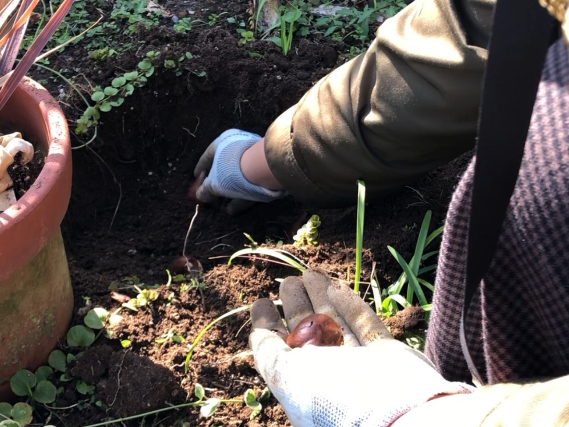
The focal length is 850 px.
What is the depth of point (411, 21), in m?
0.857
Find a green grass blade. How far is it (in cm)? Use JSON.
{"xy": [359, 231], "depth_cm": 87.6}
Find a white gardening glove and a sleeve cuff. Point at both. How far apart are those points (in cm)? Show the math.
White gardening glove: pixel (230, 171), depth ≈ 107.7 cm
Sleeve cuff: pixel (292, 165), depth ≈ 97.9 cm
Offset in the image plane ≈ 7.8 cm
Depth offset = 107.7 - 97.9 = 9.8 cm
Distance = sqrt(offset in the image plane^2 + depth offset^2) = sqrt(7.8^2 + 9.8^2) = 12.5 cm
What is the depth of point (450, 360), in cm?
73.0
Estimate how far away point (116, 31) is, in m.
1.133
